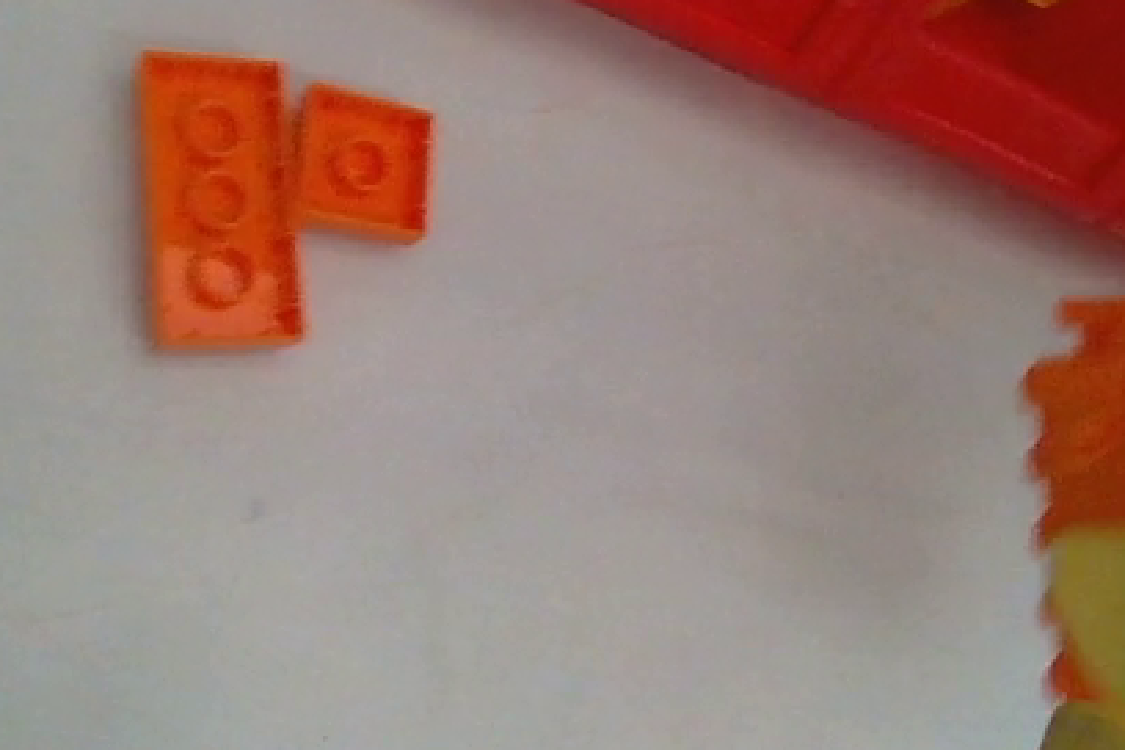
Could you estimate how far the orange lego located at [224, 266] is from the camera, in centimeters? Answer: About 23.8 centimeters.
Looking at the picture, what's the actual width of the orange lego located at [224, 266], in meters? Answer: 0.031 meters or so.
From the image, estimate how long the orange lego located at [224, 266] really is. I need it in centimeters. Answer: Around 6.3 centimeters long.
